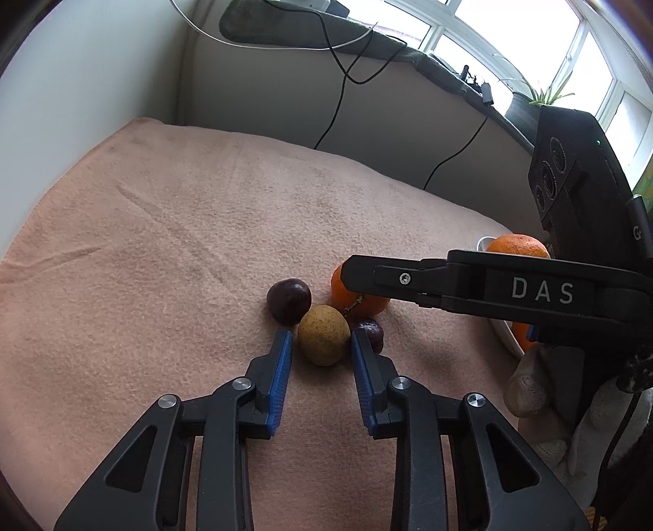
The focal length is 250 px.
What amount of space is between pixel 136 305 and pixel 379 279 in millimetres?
122

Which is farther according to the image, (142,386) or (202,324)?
(202,324)

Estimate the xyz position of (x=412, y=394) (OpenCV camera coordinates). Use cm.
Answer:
(2.9, 3.9, 7.0)

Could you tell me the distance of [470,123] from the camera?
1.170ft

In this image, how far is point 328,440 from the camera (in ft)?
0.32

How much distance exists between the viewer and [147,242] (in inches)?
4.97

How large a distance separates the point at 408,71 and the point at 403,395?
1.438 feet

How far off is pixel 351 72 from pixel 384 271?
36.0 centimetres

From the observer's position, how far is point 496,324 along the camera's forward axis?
0.17 m

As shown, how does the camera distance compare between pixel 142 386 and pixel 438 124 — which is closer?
pixel 142 386

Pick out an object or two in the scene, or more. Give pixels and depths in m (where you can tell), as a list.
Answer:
- potted plant [530,106]
- yellow-brown fruit [323,340]: 0.113 m
- peach cloth [171,229]: 0.139 m
- smaller dark plum [369,332]
- mandarin [354,296]

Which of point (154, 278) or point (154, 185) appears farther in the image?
point (154, 185)

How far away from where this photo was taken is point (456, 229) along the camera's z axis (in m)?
0.28

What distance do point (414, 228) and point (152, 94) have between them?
379mm

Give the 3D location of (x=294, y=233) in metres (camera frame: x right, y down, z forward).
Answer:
(-0.020, -0.027, 0.177)

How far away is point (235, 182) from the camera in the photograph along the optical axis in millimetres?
187

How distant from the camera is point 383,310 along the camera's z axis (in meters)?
0.15

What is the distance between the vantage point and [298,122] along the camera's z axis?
356mm
